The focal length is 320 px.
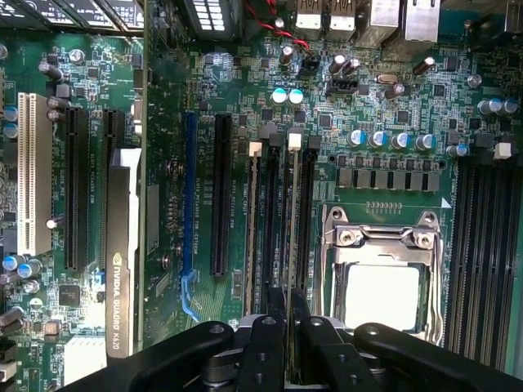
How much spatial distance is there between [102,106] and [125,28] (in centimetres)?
4.4

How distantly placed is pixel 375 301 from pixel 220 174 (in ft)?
0.38

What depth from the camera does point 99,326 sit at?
18.9cm

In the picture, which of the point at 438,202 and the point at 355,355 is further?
the point at 438,202

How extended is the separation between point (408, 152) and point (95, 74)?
0.18m

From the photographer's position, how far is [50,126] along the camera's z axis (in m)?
0.18

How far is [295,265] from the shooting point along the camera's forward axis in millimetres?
188

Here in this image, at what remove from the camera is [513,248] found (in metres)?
0.19

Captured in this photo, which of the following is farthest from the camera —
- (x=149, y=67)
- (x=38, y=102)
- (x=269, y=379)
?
(x=38, y=102)

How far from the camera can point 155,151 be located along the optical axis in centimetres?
12.4

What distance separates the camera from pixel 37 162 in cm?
16.8

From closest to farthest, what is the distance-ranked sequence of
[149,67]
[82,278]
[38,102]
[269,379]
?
[269,379] → [149,67] → [38,102] → [82,278]

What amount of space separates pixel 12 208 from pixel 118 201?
0.367 ft

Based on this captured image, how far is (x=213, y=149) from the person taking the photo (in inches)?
7.12

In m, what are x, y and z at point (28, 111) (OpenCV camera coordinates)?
(-0.122, -0.046, 0.167)

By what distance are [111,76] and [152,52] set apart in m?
0.08

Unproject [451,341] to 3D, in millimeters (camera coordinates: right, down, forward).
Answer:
(117, 87, 195)

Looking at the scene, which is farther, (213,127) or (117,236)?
(213,127)

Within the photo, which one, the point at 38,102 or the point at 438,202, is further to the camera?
the point at 438,202

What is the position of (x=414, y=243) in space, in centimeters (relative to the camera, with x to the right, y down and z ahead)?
(9.0, 2.5, 18.8)

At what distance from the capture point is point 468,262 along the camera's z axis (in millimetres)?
194

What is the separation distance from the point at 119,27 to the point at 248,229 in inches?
5.14

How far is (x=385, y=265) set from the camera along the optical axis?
186 mm
